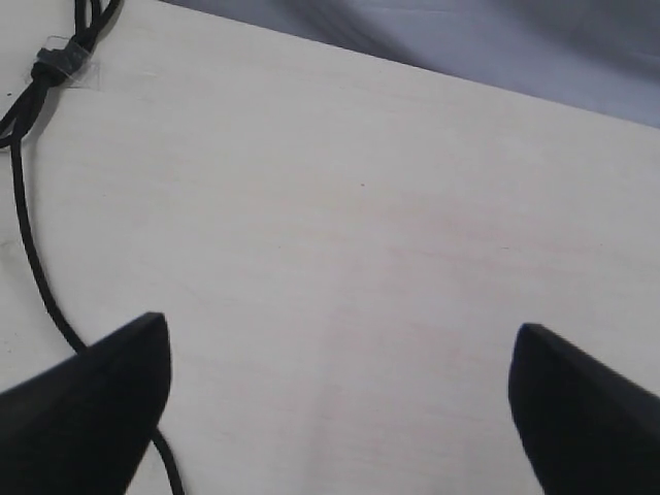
How far apart are the point at (468,152) and the point at (31,442) in real space, point to point? -> 45.0 centimetres
How far apart are the point at (414,425) and the point at (293,276) in real space, point to point? -> 13.5 centimetres
How far apart are the point at (364,359) and the point at (482,133) in real space, point to point? -> 25.0 centimetres
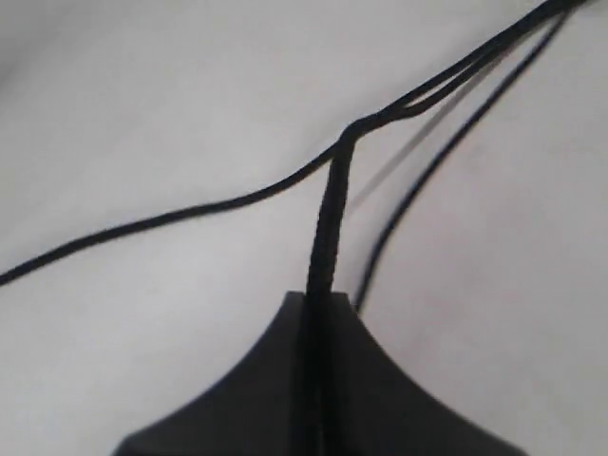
How far apart are the point at (393,24) and the point at (384,400) in real space, point to point? -> 33.1 centimetres
How far apart are the point at (26,55) and the point at (187,294) in real space, point to point? -> 19.4 centimetres
How far apart are the point at (582,75) and the point at (543,194) in real space, point to point? -> 10.1 centimetres
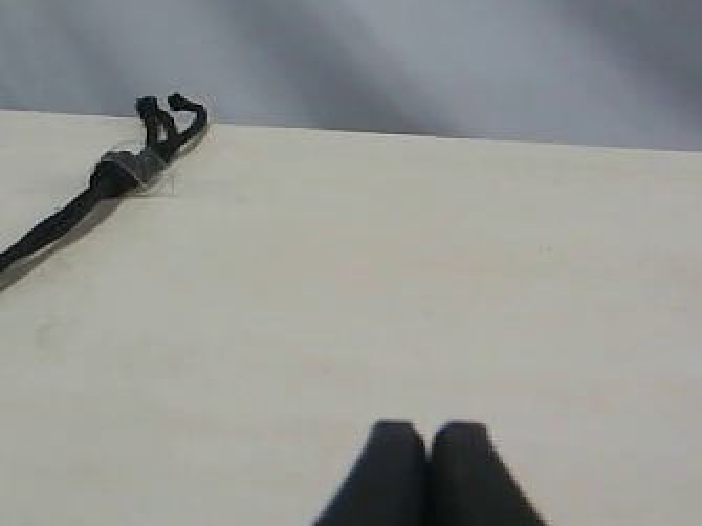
How far apart are the point at (483,28) and the point at (59,327) in real space, point to point? -> 59.3 centimetres
How far apart are the point at (692,126) and the point at (386,170) in real space, point to point? -> 42.9 centimetres
How far apart are the point at (344,34) and the point at (200,181) in real space, point to point? -> 41.0 centimetres
